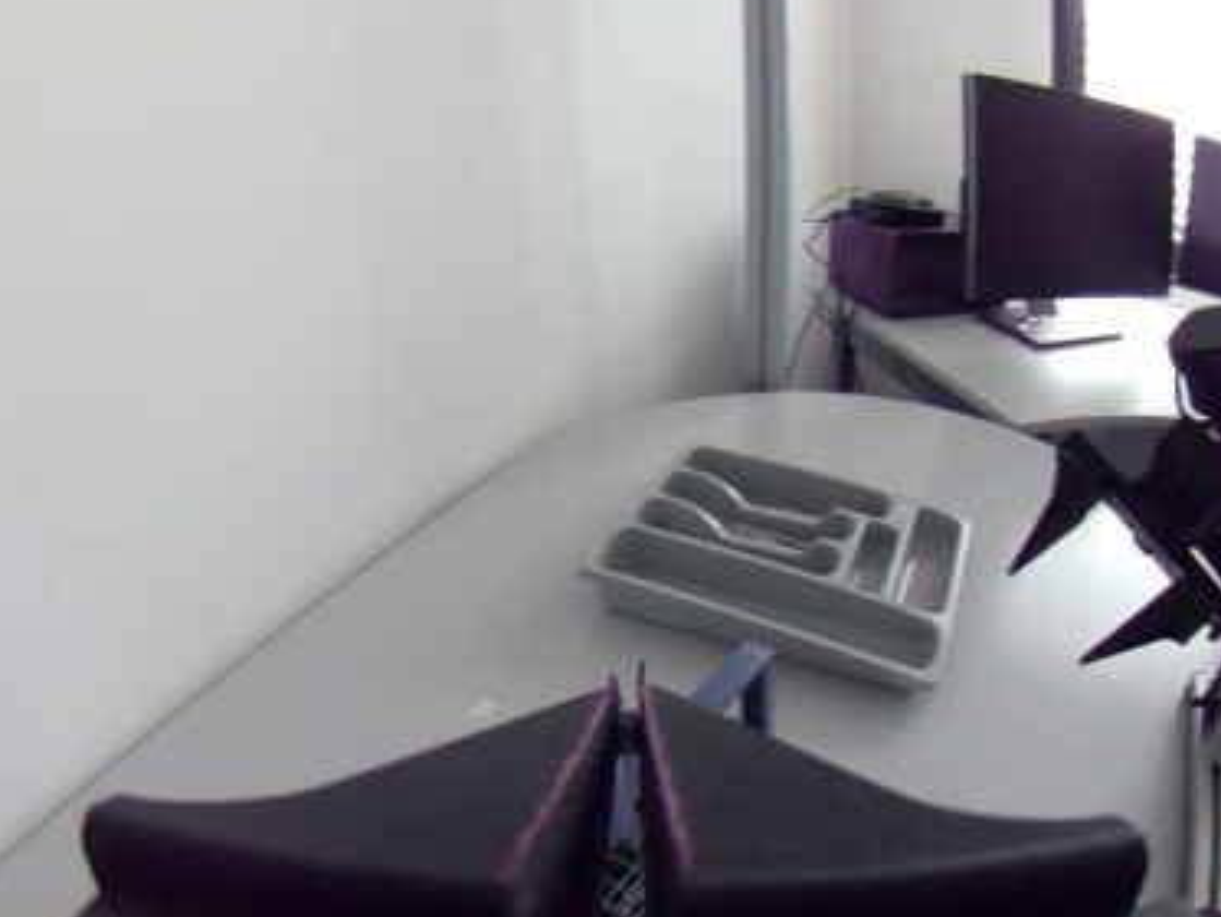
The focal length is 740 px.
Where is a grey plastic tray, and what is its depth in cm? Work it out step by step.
Pixel: (770, 551)
Edges: (630, 518), (949, 605)
Span in pixels = √((949 − 630)² + (605 − 518)²) = 331 px
Physical span ≈ 35.8 cm
Distance = focal length × physical span / span in pixels = 740 × 35.8 / 331 = 80.0 cm
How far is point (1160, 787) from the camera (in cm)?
49.7
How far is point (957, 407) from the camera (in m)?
1.27
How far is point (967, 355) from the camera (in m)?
1.33
